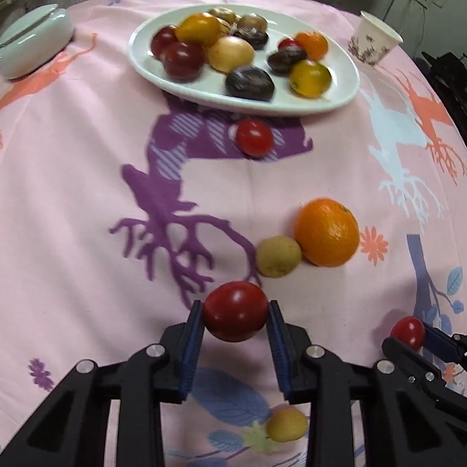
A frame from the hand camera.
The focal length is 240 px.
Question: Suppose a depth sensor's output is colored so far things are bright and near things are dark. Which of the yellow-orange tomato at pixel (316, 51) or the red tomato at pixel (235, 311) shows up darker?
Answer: the red tomato

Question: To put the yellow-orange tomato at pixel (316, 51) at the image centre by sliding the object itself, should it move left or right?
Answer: left

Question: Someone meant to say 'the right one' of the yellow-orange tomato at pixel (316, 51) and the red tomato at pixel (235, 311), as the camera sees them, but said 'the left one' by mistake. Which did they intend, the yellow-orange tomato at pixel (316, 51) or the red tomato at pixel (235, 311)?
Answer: the yellow-orange tomato

